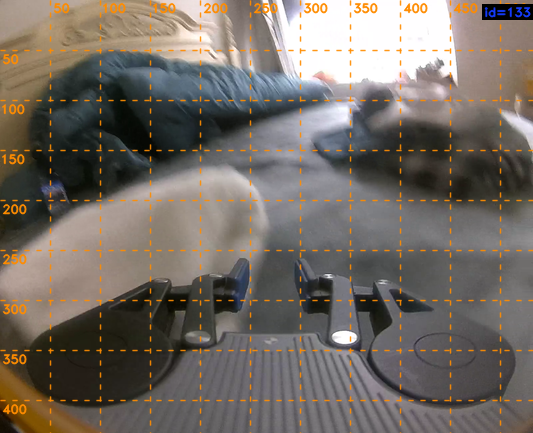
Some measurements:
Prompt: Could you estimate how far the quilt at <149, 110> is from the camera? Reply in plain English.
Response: Approximately 586 mm.

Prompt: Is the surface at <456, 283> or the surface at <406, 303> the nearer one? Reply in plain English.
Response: The surface at <406, 303>, I think.

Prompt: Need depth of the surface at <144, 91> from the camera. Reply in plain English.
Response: Looks like 581 mm.

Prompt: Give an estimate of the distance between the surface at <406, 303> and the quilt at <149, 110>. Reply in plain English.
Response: Approximately 706 mm.

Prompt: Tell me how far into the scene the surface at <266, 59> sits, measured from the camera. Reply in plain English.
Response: About 1899 mm.

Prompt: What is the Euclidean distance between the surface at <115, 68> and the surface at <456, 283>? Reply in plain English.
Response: Straight line: 1076 mm.

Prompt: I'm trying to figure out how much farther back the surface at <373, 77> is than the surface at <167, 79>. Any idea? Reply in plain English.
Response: Something like 1441 mm.

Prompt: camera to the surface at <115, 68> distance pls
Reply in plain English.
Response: About 684 mm.

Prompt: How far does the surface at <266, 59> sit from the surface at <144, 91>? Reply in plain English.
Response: I get 1659 mm.

